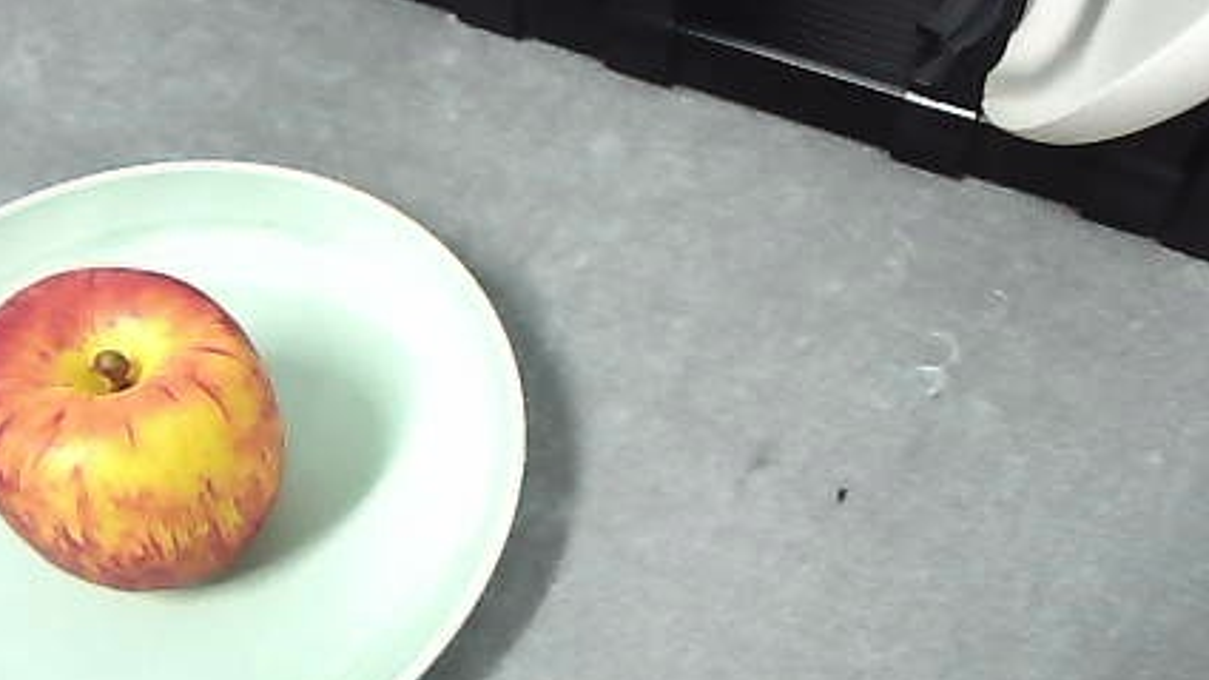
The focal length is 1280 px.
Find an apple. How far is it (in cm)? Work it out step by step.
Position in the image: (118, 411)
Opposite edges: (120, 268), (120, 587)
Apparent size = 587 − 268 = 319 px
Real size ≈ 7.5 cm
Depth = focal length × real size ÷ apparent size = 1280 × 7.5 ÷ 319 = 30.1 cm
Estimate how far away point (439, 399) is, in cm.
35.4
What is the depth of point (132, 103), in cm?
42.2
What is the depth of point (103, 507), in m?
0.285
